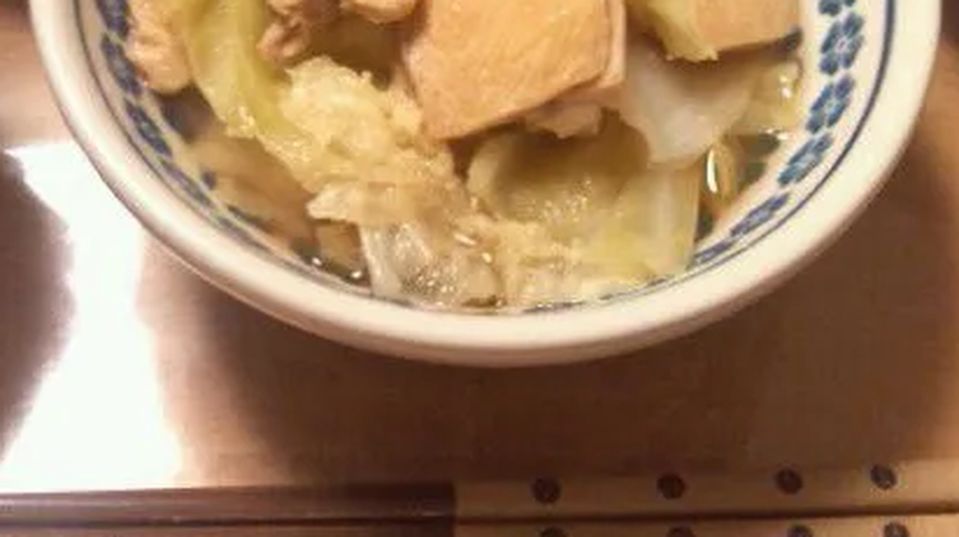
the chicken piece at column 513, row 40 depth estimate (cm) = 33.1
sensor-to-simmered chicken and cabbage at column 487, row 33 distance (cm) = 33.4
the light wooden chopstick at column 431, row 526 camera range (cm) = 32.2
